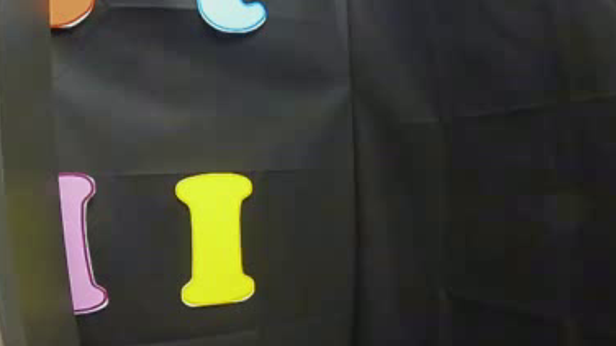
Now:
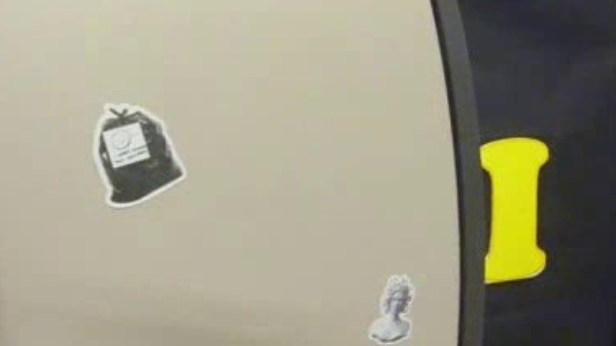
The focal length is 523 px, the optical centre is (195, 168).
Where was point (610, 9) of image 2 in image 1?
[338, 49]
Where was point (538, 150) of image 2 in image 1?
[241, 184]
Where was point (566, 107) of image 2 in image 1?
[277, 144]
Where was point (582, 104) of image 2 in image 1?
[296, 140]
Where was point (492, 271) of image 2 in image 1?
[192, 296]
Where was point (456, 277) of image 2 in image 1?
out of view
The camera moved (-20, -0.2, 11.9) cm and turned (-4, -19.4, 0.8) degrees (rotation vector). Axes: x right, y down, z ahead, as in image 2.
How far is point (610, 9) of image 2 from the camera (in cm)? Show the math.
Match in image 1: (338, 49)
Lens distortion: too large to triangulate
Estimated depth ≈ 75.2 cm
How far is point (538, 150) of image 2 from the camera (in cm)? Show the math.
Match in image 1: (241, 184)
Lens distortion: too large to triangulate
Estimated depth ≈ 79.3 cm
